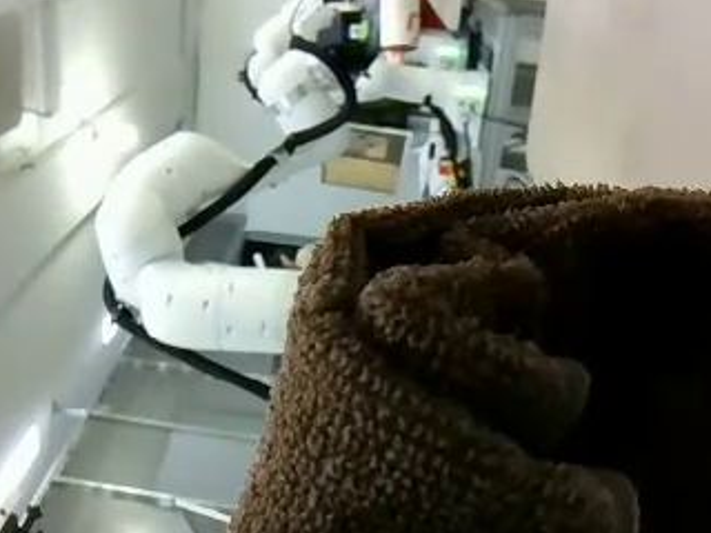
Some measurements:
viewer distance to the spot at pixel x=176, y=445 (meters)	4.36
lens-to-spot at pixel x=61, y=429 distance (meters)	4.06
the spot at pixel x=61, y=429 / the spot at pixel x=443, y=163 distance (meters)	2.56
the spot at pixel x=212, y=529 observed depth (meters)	3.83
